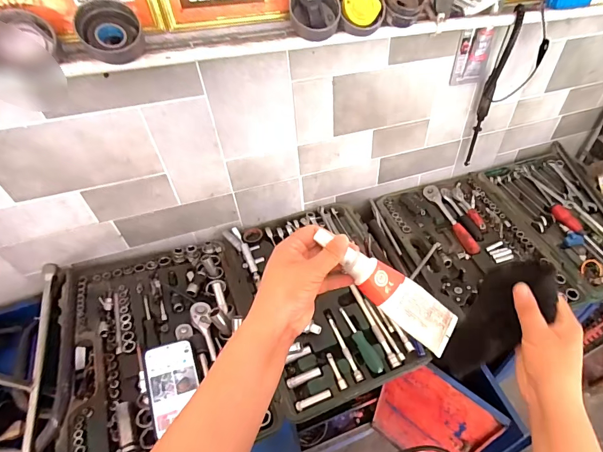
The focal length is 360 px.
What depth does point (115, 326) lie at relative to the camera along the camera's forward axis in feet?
2.405

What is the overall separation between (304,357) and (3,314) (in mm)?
638

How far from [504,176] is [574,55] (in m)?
0.334

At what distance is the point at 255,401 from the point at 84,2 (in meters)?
0.567

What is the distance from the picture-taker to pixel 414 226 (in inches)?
35.12

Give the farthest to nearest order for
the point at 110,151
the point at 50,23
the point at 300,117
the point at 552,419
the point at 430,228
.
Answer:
1. the point at 430,228
2. the point at 300,117
3. the point at 110,151
4. the point at 50,23
5. the point at 552,419

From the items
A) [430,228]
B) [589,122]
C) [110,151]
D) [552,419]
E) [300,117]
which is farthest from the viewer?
[589,122]

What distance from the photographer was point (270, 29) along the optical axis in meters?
0.656

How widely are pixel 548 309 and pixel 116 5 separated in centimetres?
67.2

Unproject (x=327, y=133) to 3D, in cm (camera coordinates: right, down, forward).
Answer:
(6.3, -19.5, 80.8)

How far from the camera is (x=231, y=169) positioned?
0.800m

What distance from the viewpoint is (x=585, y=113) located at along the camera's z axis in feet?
3.401

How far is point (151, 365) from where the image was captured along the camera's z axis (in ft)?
2.053

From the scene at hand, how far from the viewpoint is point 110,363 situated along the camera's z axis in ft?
2.228

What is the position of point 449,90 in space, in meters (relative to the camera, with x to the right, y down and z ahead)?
(0.345, -0.309, 0.832)

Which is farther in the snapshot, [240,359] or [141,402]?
[141,402]

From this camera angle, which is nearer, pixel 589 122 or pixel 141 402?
pixel 141 402

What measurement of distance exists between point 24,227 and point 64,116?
0.823 ft

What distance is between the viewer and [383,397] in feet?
3.206

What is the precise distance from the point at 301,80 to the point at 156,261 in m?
0.491

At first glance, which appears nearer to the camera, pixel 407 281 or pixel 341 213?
pixel 407 281

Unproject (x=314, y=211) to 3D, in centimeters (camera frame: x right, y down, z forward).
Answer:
(3.9, -3.3, 92.2)

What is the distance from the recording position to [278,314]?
0.333 m
